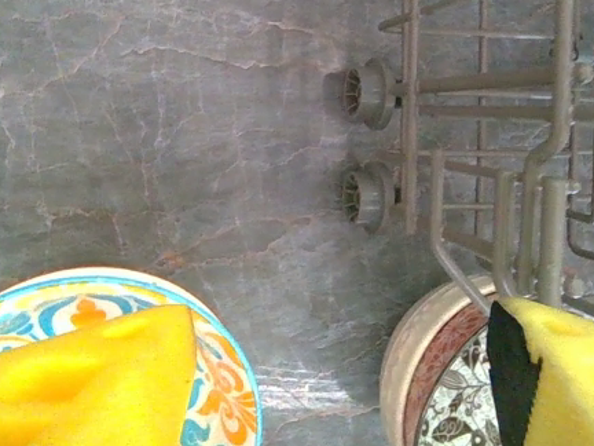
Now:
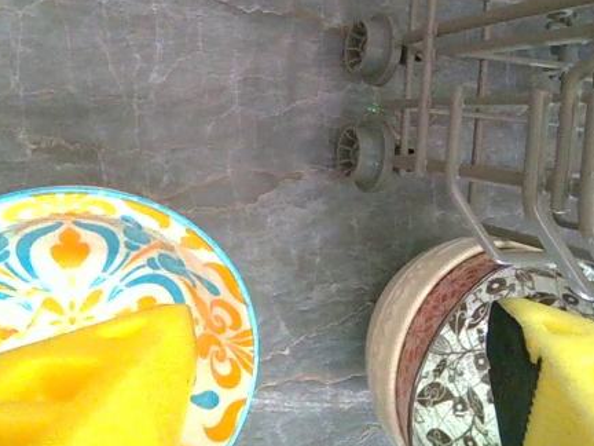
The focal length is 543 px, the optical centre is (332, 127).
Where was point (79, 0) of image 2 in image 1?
[83, 77]
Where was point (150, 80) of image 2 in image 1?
[155, 144]
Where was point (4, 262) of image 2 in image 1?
[29, 333]
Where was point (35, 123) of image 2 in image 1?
[52, 195]
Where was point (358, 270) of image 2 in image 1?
[372, 306]
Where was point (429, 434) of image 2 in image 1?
out of view
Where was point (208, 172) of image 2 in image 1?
[217, 226]
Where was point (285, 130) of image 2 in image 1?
[289, 178]
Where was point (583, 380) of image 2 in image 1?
on the gripper
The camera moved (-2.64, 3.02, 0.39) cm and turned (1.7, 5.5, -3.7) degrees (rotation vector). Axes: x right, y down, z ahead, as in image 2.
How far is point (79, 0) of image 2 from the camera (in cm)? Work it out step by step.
In image 1: (83, 77)
Lens distortion: small
Without the rotation = (83, 77) rotated by (-1.7, -5.5, 3.7) degrees = (21, 73)
Shift in y = 73 - 0 = 73 px
Pixels from centre = 73 - 127 = -54 px
Depth = (focal length × move down - pixels from centre × move ahead) / shift = (543 × 3.02 - (-54) × 0.39) / 73 = (1639.86 - (-21.06)) / 73 = 1660.92 / 73 = 22.8 cm
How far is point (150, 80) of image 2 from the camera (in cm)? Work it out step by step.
In image 1: (155, 144)
Lens distortion: small
Without the rotation = (155, 144) rotated by (-1.7, -5.5, 3.7) degrees = (94, 147)
Shift in y = 147 - 80 = 67 px
Pixels from centre = 147 - 127 = 20 px
Depth = (focal length × move down - pixels from centre × move ahead) / shift = (543 × 3.02 - 20 × 0.39) / 67 = (1639.86 - 7.8) / 67 = 1632.06 / 67 = 24.4 cm
